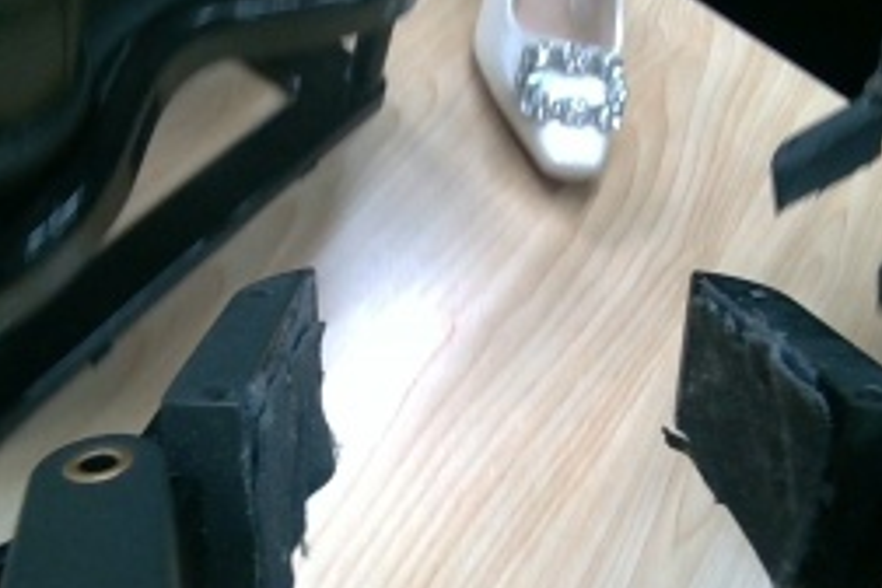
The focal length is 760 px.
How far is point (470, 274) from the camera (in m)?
0.355
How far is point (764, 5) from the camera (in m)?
1.166
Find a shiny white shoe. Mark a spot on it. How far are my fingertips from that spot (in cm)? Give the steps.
Where the fingertips would meet: pixel (495, 332), depth ≈ 11.2 cm
Shiny white shoe: pixel (558, 47), depth ≈ 38.2 cm
Ahead = object depth − fingertip depth = 38.2 − 11.2 = 27.0 cm
Right of the fingertips ≈ 5.6 cm
Down from the fingertips ≈ -13.9 cm
Distance = √(ahead² + right² + down²) = √(27.0² + 5.6² + (-13.9)²) = 30.9 cm
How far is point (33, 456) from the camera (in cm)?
26.8
